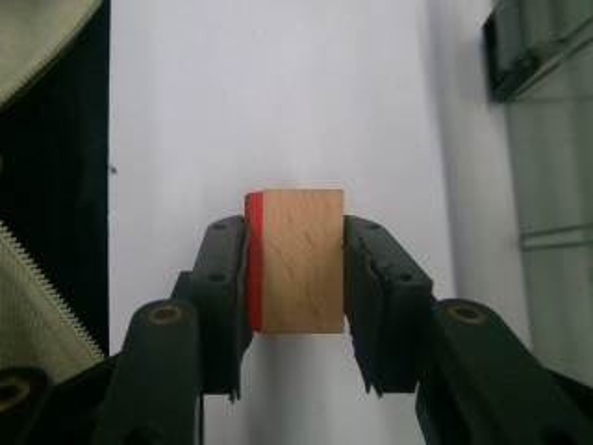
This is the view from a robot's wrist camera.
Distance from camera: which is greater, point (x=284, y=230) or point (x=456, y=21)? -> Point (x=456, y=21) is deeper.
In this picture, how far from the camera is point (x=356, y=91)? -> It's 13.9 cm away.
Depth of point (x=321, y=241) from the viewer? -> Approximately 8.8 cm.
Which is closest to the camera between point (x=321, y=219) and point (x=30, y=125)? -> Going with point (x=321, y=219).
Guess how far point (x=362, y=88) is from the lens. -> It's 13.9 cm away.
